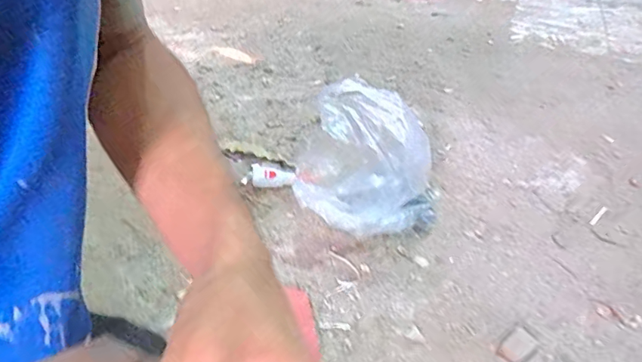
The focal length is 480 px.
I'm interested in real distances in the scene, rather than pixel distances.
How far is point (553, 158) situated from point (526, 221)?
9.46 inches

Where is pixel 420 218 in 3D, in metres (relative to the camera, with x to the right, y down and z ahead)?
(0.134, 0.050, 0.637)

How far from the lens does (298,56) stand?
124.1cm

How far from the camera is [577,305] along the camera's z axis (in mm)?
545

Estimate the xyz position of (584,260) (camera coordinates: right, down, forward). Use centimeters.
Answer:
(34.8, 10.5, 62.1)

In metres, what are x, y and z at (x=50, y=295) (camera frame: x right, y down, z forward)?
(-0.173, 0.074, 0.310)

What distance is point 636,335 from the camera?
0.515 metres

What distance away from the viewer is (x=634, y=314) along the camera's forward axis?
542 mm

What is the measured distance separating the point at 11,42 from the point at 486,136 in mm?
825

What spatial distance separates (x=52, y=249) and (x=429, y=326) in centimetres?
36.6

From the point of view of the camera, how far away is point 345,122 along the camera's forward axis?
669 millimetres

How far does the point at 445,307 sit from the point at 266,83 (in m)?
0.695

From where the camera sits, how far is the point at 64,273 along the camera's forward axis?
0.307 m

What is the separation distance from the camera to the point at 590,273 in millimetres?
599

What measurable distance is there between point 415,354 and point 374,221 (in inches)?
6.92

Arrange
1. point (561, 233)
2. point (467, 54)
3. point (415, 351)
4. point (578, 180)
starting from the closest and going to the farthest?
point (415, 351) < point (561, 233) < point (578, 180) < point (467, 54)

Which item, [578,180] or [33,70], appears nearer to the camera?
[33,70]

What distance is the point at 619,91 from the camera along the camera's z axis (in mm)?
1268

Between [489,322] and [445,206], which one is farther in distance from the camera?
[445,206]

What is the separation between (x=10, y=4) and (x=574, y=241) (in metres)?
0.674

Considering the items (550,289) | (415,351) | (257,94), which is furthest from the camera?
(257,94)

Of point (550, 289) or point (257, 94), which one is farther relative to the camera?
point (257, 94)

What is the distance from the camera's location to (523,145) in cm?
91.2
